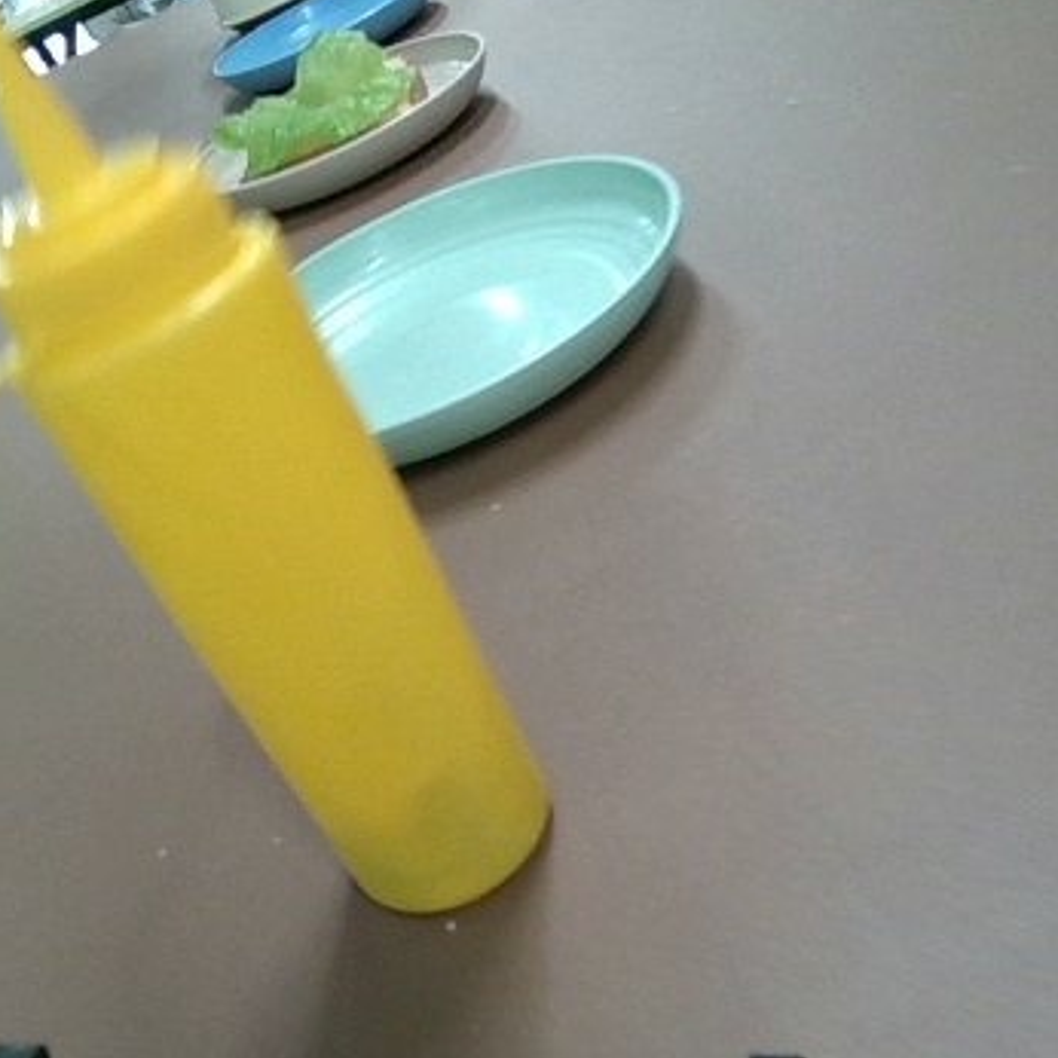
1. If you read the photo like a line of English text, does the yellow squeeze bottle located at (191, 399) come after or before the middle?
Before.
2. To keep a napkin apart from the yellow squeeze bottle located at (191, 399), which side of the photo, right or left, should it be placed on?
Right.
